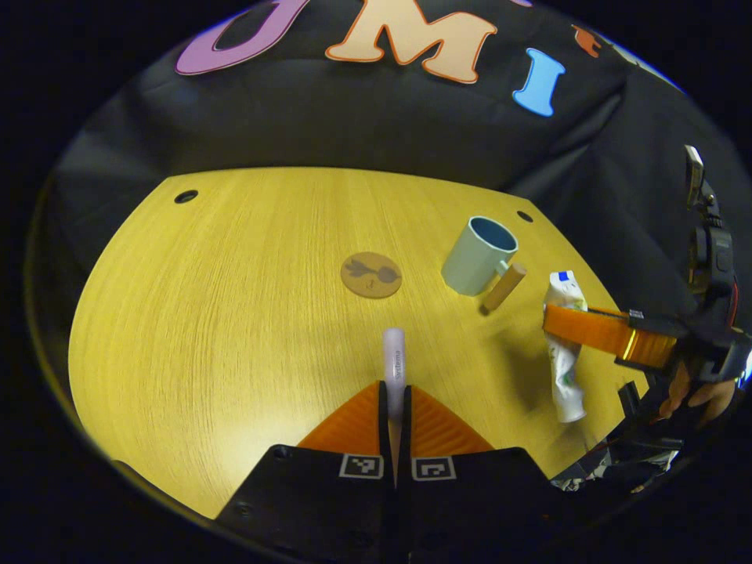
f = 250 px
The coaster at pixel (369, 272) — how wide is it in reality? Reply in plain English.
The coaster at pixel (369, 272) is approximately 7 centimeters in width.
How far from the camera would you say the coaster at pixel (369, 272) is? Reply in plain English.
Along the camera's viewing axis, the coaster at pixel (369, 272) is 31 centimeters out.
